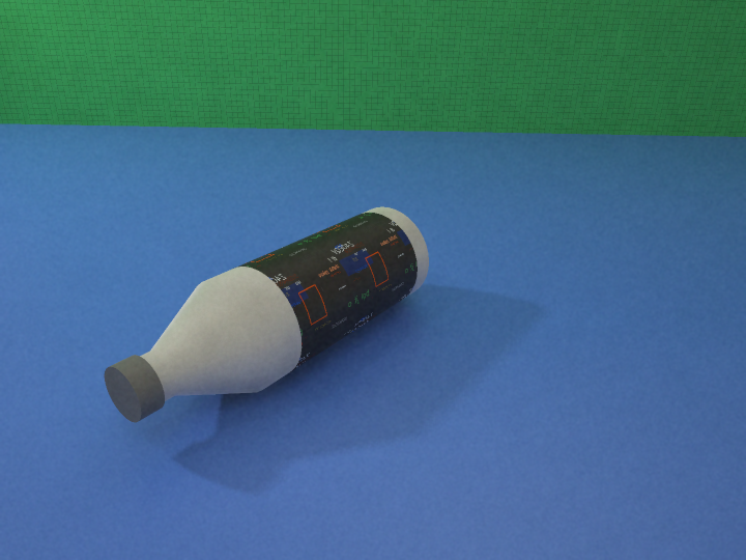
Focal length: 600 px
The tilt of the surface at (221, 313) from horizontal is 35 deg.
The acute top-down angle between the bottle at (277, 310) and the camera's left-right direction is 53 deg.
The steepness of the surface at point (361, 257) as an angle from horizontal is 43 deg.
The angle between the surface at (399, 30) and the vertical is 0 deg.
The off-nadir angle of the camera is 63 deg.
